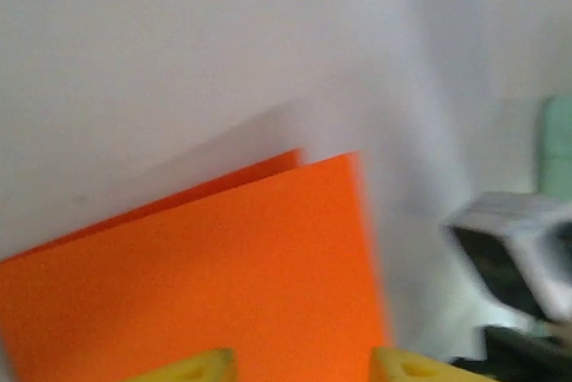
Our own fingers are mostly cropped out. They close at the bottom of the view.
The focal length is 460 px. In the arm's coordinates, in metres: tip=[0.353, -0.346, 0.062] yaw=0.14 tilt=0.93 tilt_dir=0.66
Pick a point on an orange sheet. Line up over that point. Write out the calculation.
Orange sheet: at (256, 269)
Where the gripper would land: (179, 328)
Gap right in the picture ≈ 0.025 m
Gap up in the picture ≈ 0.013 m
Picture right, in the arm's axes = (cos(yaw), sin(yaw)) = (cos(0.14), sin(0.14)) = (0.990, 0.140)
Picture up, in the arm's axes = (-sin(yaw), cos(yaw)) = (-0.140, 0.990)
Move = gap right * picture right + gap up * picture up = 0.025 * (0.990, 0.140) + 0.013 * (-0.140, 0.990) = (0.023, 0.016) m
New position = tip + move = (0.353, -0.346) + (0.023, 0.016) = (0.376, -0.330) m
Distance to move = sqrt(0.023^2 + 0.016^2) = 0.028 m
Lined up to begin with (within 0.02 m)? 0.028 >= 0.02, so no
